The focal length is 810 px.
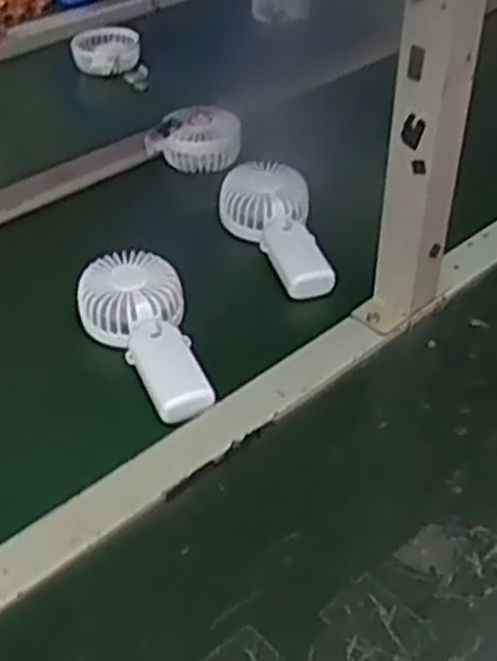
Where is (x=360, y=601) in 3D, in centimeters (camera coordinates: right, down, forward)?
(7.1, 17.2, 49.6)

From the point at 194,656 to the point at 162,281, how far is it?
33.2cm

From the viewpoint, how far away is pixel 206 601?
0.499 m

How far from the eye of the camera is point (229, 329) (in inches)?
31.57

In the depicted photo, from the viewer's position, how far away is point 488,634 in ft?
1.541

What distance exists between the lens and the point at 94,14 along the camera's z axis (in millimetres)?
1254

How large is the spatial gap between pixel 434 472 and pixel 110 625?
0.253 meters

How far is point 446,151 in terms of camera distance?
2.021ft

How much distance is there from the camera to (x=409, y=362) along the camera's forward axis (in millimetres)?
668

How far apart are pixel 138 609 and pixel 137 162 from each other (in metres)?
0.555

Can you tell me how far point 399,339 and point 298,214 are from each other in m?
0.182

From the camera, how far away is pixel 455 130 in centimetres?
61.3

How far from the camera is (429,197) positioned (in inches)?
24.55

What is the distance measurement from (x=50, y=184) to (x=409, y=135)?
42.1 centimetres

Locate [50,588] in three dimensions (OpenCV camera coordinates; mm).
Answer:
(-125, 163, 503)

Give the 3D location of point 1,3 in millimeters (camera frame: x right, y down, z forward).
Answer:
(-349, -460, 1237)

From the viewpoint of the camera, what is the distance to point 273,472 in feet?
1.896
